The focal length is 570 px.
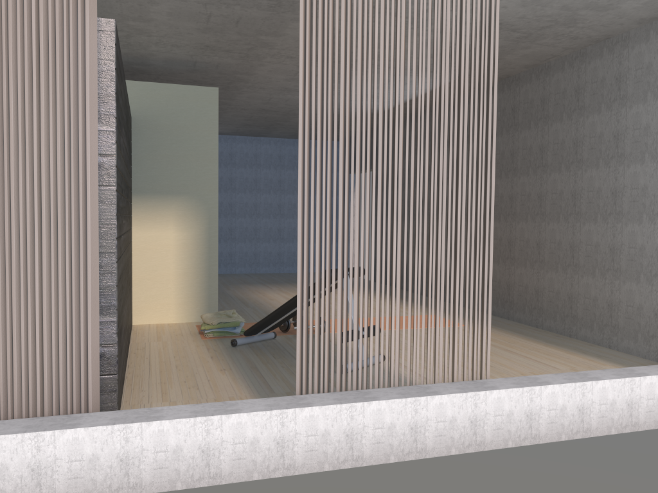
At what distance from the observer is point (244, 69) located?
630 cm

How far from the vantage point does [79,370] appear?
2526mm

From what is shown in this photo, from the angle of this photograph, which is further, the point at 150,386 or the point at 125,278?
the point at 125,278

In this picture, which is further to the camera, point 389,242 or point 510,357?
point 510,357

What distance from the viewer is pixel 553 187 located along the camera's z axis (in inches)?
227

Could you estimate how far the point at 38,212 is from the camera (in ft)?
7.98

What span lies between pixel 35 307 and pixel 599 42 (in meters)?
5.08

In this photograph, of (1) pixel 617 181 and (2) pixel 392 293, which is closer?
(2) pixel 392 293

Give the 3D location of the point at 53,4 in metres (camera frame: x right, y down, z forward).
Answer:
(-1.17, -1.03, 2.42)

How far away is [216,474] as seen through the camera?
8.21ft

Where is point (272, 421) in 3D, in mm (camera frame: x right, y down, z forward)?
(-253, 789, 2567)

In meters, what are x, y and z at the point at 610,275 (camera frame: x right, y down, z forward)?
(2.51, 0.25, 5.07)

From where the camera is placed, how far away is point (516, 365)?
4451mm

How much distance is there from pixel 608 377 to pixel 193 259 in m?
4.22

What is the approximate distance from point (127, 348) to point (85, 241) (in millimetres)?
2227

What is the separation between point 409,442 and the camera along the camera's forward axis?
2.78 metres

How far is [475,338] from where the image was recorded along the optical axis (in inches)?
122

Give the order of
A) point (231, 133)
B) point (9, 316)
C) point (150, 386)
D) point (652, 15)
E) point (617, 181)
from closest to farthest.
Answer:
point (9, 316) < point (150, 386) < point (652, 15) < point (617, 181) < point (231, 133)

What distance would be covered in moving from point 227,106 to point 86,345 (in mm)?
6369

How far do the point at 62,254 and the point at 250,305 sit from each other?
4.90 metres

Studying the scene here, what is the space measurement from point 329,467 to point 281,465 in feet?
0.78

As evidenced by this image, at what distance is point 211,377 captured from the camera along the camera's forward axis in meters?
4.01

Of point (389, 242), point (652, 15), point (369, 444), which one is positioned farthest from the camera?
point (652, 15)
